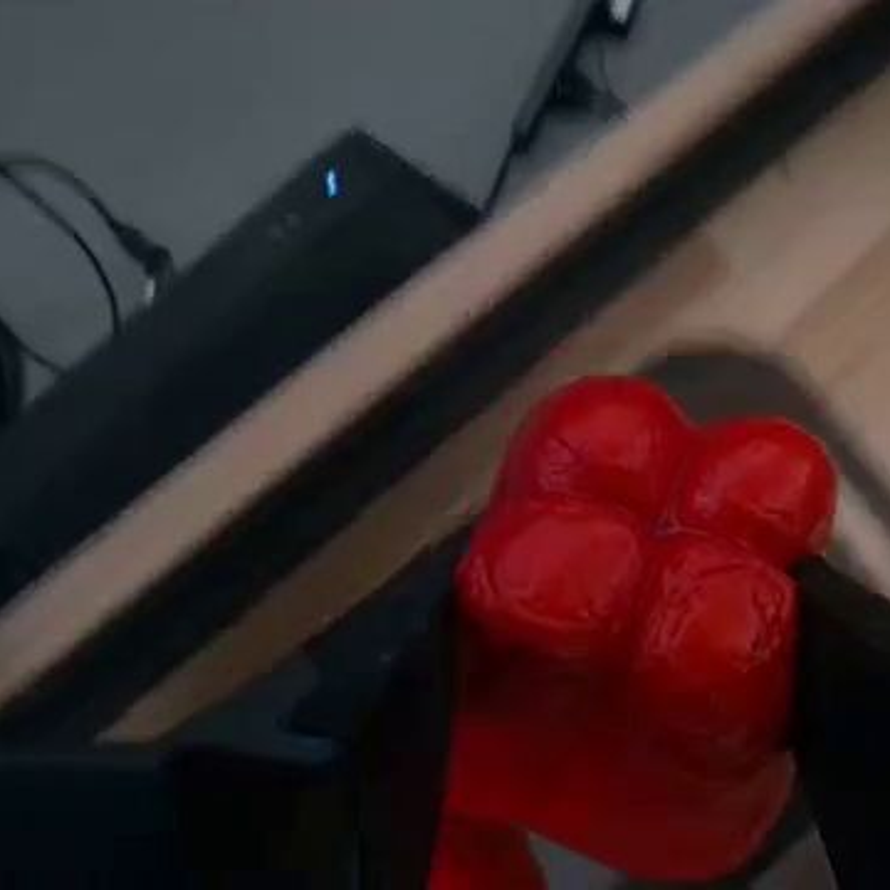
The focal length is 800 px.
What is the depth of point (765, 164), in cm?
25.0
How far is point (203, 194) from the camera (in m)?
1.097
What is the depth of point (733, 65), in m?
0.236
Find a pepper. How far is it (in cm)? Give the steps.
Position in the image: (651, 520)
Edge pixels: (461, 601), (795, 653)
Size in pixels = √((795 − 461)² + (653 − 601)²) = 338 px
Actual size ≈ 3.9 cm
Distance from the camera = focal length × actual size ÷ size in pixels = 800 × 3.9 ÷ 338 = 9.2 cm
